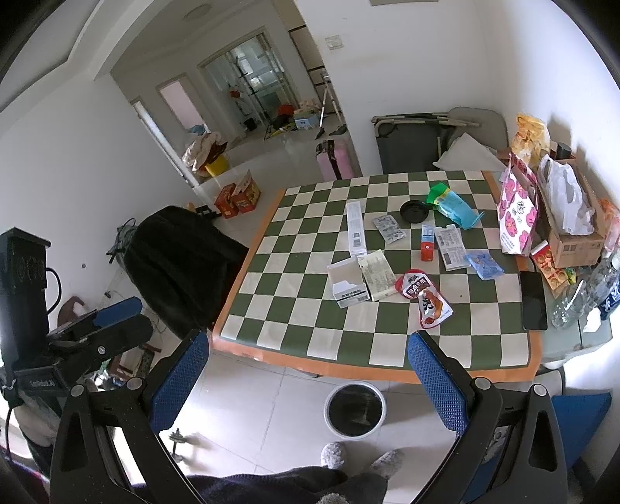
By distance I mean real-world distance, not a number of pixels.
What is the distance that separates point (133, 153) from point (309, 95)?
109.60 inches

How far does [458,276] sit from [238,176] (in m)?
3.124

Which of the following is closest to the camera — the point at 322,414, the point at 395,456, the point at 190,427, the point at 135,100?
the point at 395,456

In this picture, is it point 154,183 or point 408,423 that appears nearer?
point 408,423

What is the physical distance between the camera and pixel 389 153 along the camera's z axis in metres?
1.307

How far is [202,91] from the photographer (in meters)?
3.232

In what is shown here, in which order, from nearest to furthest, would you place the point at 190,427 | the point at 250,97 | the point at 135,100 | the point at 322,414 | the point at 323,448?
the point at 323,448
the point at 322,414
the point at 190,427
the point at 135,100
the point at 250,97

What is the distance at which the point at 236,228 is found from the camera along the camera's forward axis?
7.433 feet

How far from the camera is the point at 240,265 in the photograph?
1.266m

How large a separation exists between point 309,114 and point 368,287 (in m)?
3.468

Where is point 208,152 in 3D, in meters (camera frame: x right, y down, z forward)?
(-1.479, -1.586, 3.022)

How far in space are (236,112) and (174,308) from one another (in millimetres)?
4539

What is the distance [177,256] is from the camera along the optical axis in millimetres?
1016

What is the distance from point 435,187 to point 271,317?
2.020 feet

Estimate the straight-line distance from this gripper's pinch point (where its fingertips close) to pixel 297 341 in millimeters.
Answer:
451

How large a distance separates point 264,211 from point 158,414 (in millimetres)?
2282

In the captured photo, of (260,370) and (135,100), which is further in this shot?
(135,100)

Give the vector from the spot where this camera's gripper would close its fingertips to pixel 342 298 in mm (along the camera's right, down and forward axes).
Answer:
(74, 49, 410)

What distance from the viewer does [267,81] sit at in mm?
3219

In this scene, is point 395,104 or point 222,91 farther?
point 222,91

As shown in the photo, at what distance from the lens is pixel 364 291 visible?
0.533m

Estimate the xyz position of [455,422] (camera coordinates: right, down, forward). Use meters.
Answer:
(0.056, 0.062, 0.064)

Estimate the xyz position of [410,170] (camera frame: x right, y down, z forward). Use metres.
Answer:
(0.617, -0.553, 1.302)

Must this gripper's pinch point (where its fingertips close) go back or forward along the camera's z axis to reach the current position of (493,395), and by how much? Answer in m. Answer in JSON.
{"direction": "back", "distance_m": 0.069}

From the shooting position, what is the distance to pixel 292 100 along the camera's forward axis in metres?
3.428

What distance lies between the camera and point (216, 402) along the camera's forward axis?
4.008ft

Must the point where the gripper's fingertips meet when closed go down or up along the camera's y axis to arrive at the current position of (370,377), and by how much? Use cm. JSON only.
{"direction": "down", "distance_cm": 21.6}
